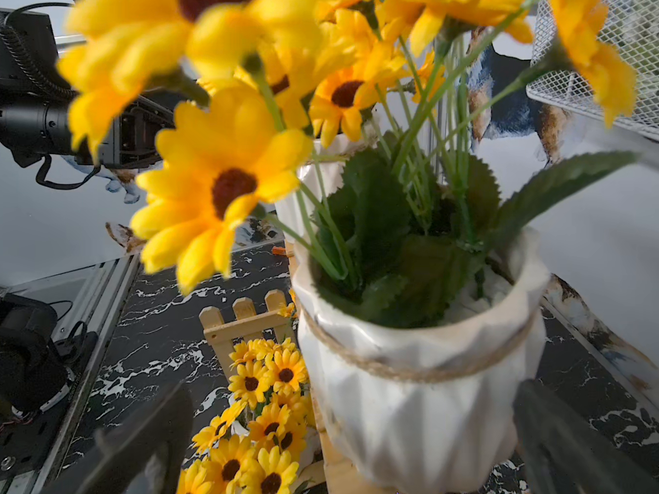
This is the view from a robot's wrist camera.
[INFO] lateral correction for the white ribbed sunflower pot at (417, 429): right
